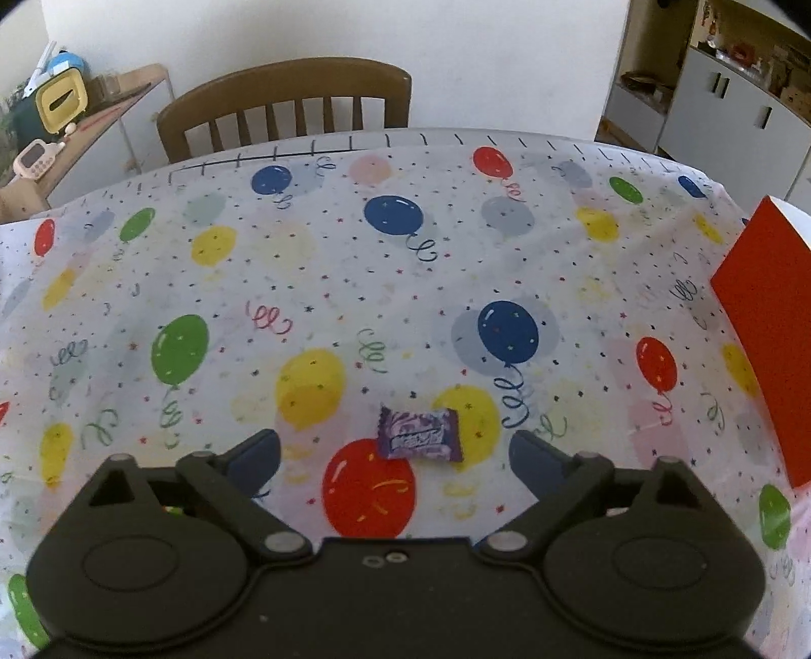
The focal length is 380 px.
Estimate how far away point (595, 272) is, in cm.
25.1
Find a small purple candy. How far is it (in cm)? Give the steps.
Position in the image: (418, 435)
Endpoints: (377, 431), (459, 435)
Apparent span = sqrt((459 - 377)^2 + (435 - 431)^2) = 82 px
Real span: about 4.0 cm
Depth = focal length * real span / apparent span = 380 * 4.0 / 82 = 18.5 cm
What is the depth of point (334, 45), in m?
0.714
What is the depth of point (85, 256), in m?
0.262
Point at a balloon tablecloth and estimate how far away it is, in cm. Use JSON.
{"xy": [354, 264], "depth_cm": 24.9}
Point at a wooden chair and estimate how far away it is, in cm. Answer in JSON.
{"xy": [286, 83], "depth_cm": 51.4}
